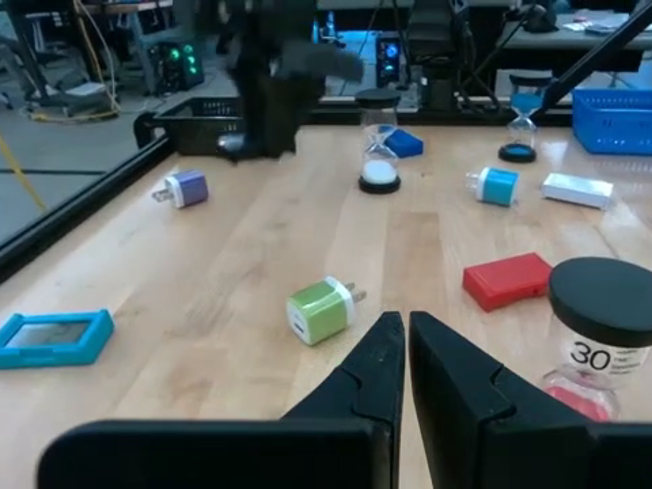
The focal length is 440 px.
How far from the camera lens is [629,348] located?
5.65 inches

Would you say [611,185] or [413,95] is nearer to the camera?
[611,185]

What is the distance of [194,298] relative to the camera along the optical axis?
334 mm

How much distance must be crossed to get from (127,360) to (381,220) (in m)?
0.240

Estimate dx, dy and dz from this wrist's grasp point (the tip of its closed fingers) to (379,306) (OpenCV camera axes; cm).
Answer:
(2.0, 2.4, 20.2)

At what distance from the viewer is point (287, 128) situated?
37.5 cm

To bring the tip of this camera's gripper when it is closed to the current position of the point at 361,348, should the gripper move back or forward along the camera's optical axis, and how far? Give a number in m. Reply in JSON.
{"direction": "back", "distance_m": 0.025}

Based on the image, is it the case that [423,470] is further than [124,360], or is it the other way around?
[124,360]

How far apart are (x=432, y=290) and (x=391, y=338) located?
24.3cm

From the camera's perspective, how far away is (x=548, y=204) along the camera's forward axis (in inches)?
16.54

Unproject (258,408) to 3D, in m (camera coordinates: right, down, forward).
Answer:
(-0.036, 0.090, 0.243)

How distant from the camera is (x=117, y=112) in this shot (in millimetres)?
3729

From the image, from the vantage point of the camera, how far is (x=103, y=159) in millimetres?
2899

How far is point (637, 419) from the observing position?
21.4 centimetres

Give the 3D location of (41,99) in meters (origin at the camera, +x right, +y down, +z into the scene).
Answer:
(-2.288, -1.168, 3.729)

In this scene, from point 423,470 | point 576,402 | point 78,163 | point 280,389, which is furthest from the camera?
point 78,163

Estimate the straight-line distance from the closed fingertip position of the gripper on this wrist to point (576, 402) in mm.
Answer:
120

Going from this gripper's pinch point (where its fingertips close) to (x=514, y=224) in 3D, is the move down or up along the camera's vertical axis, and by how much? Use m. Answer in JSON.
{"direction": "up", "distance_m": 0.038}

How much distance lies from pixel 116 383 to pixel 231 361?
66 millimetres

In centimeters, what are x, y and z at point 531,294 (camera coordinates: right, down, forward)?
(14.5, 3.5, 29.7)

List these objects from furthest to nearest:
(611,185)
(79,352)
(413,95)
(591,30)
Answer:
(591,30), (413,95), (611,185), (79,352)

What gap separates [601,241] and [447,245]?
0.435 feet

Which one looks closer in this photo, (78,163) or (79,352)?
(79,352)

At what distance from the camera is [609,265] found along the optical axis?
0.167 metres

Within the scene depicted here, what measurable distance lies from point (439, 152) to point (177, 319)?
38.9 cm

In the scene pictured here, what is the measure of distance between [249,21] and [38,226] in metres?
0.262

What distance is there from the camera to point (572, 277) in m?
0.163
